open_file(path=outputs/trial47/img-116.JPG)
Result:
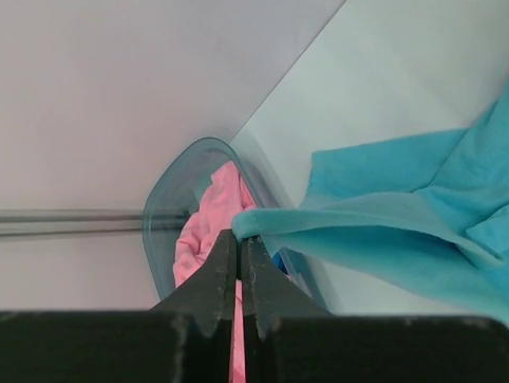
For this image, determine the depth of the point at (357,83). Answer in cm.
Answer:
49.2 cm
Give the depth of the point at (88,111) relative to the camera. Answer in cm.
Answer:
46.0 cm
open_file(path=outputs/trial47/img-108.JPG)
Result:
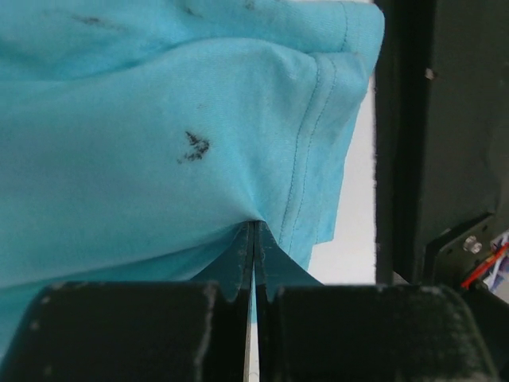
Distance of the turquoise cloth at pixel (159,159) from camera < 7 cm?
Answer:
nope
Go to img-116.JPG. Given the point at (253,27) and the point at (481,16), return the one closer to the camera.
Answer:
the point at (481,16)
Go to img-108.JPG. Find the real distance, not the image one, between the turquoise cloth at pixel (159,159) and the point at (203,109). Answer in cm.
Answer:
2.5 cm
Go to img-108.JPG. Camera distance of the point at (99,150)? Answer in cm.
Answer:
10.3 cm
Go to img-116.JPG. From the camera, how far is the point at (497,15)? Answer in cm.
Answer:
39.2 cm
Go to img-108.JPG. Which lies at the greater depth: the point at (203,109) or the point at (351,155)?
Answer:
the point at (351,155)
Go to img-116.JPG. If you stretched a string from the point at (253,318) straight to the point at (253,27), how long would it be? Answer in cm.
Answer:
45.0 cm
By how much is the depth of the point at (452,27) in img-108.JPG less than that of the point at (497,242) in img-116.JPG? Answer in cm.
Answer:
22.7 cm
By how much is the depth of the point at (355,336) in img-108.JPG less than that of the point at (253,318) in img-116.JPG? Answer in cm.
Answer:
4.3 cm
